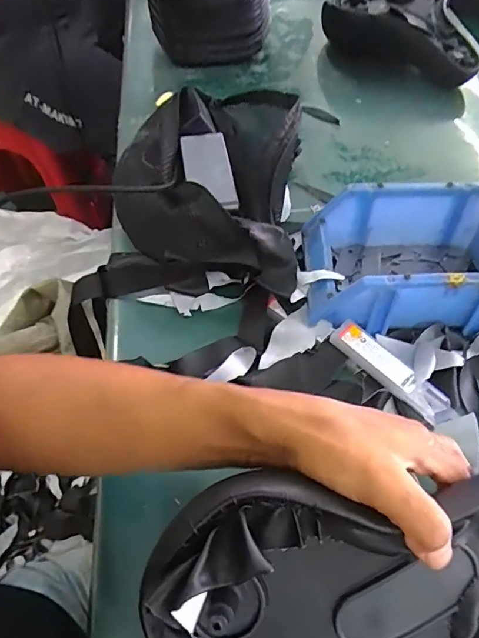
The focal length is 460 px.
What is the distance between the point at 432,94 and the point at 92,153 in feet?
3.056

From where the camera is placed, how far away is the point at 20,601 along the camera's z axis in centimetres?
39.1

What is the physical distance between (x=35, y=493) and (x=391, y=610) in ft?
1.940

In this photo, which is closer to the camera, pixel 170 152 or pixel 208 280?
pixel 208 280

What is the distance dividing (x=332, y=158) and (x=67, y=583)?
567 millimetres

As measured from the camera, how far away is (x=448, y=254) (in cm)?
46.4

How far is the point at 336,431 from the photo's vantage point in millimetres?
218

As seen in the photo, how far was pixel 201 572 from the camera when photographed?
0.198 metres

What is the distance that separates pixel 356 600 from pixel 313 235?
0.326m

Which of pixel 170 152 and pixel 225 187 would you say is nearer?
pixel 225 187

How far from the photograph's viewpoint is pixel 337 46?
752 mm

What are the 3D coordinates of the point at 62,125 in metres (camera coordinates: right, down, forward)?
(-0.437, -0.476, 1.221)

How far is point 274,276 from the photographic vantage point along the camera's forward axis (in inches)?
16.63

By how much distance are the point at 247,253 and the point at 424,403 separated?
19.8 cm

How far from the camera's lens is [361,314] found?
1.295ft

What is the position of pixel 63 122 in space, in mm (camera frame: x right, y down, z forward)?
(-431, -478, 1209)

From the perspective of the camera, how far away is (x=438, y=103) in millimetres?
684

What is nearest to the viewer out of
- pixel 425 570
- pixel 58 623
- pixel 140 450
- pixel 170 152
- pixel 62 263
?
pixel 425 570

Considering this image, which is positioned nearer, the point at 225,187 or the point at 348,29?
the point at 225,187

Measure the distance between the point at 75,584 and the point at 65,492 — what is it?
0.179 m

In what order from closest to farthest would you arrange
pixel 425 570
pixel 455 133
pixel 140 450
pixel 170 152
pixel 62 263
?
pixel 425 570 < pixel 140 450 < pixel 170 152 < pixel 455 133 < pixel 62 263

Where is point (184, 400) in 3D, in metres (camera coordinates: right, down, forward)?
(-0.030, 0.046, 0.252)

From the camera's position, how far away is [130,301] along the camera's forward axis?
46.1cm
